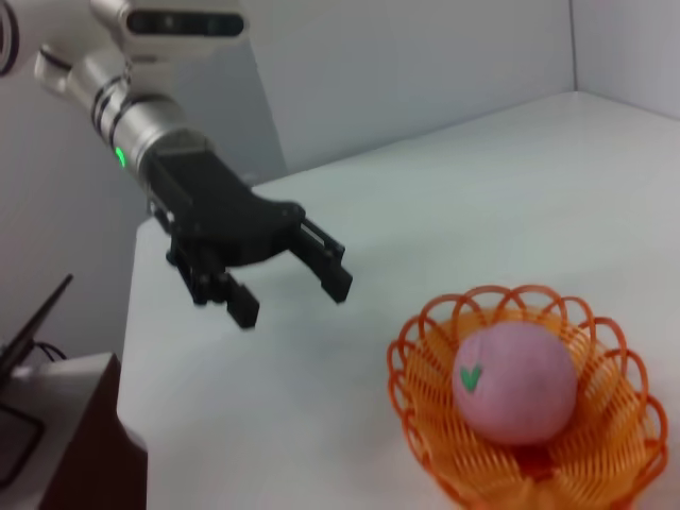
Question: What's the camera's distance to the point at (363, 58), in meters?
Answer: 0.787 m

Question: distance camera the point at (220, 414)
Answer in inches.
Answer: 16.4 in

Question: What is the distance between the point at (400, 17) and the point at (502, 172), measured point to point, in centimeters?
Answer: 24.6 cm

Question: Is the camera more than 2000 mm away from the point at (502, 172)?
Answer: no

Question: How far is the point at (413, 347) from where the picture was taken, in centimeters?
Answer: 37.6 cm

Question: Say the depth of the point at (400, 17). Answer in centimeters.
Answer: 77.3 cm

